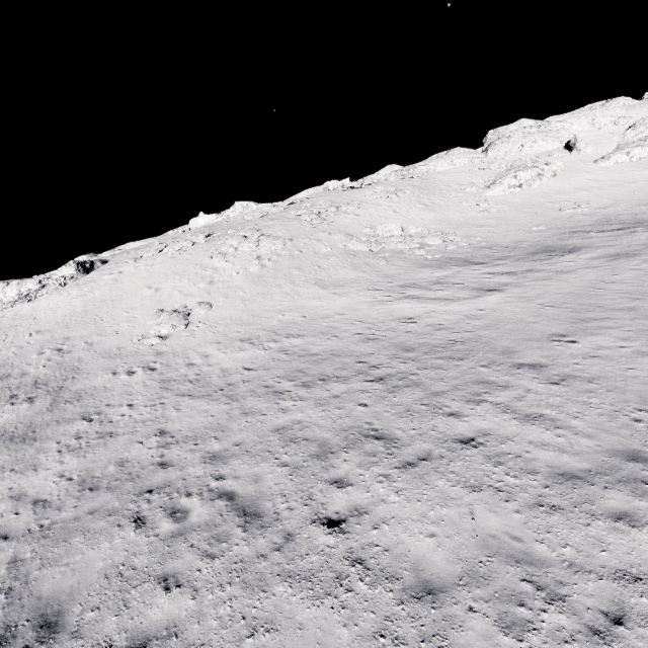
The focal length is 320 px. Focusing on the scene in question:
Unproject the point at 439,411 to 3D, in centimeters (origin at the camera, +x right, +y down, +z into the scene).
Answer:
(361, 273, 1009)

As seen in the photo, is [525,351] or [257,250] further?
[257,250]

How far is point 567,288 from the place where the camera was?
17031 mm

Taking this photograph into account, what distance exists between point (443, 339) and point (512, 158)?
51848 millimetres

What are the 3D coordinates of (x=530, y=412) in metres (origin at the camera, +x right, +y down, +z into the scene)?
(5.97, 2.57, 9.39)

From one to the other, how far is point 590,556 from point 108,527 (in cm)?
1073

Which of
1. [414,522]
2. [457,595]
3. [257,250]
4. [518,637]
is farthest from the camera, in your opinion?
[257,250]

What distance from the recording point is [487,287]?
19359 mm

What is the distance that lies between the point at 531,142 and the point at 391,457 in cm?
6335

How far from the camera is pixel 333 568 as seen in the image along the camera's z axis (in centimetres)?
637

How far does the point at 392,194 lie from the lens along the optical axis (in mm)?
41688

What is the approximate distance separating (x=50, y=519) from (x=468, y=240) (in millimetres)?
32332

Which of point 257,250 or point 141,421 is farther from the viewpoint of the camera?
point 257,250

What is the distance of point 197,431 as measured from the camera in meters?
11.7

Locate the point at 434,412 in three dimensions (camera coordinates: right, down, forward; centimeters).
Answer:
(345, 276, 1009)

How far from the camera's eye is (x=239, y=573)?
6602 mm

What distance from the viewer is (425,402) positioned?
34.8ft

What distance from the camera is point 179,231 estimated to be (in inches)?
1871

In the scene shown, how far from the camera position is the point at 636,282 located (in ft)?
52.5

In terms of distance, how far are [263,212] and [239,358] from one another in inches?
1155

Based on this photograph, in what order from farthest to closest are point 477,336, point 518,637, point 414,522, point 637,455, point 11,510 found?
1. point 477,336
2. point 11,510
3. point 637,455
4. point 414,522
5. point 518,637

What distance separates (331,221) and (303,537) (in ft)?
107
